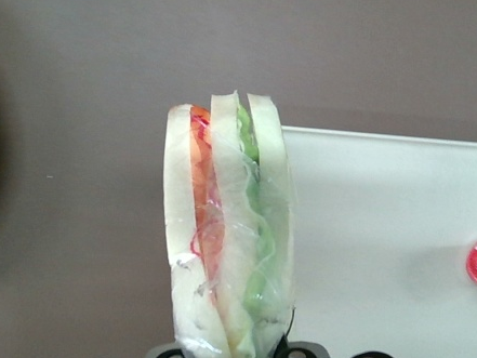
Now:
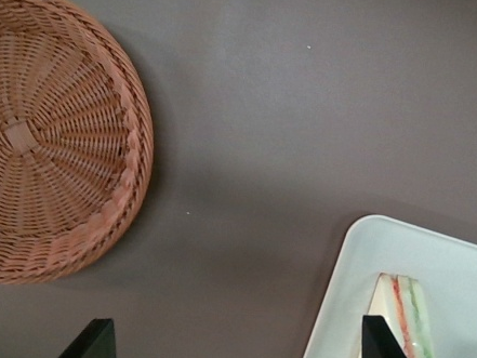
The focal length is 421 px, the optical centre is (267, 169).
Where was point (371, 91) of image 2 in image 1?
out of view
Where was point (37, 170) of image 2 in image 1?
out of view
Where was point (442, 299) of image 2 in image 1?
[374, 209]
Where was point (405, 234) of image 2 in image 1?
[310, 143]
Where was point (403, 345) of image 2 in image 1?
[328, 271]
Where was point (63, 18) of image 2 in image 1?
out of view
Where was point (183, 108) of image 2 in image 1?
[7, 51]
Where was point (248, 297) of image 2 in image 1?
[147, 260]
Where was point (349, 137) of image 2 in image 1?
[216, 42]
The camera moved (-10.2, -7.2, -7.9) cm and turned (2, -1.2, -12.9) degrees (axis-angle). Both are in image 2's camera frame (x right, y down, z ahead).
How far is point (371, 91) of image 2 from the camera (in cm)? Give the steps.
Same point in image 1: out of view, so can't triangulate
Depth by eye ≈ 45.0 cm
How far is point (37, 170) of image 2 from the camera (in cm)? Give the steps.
Same point in image 1: out of view, so can't triangulate
Depth by eye ≈ 44.7 cm
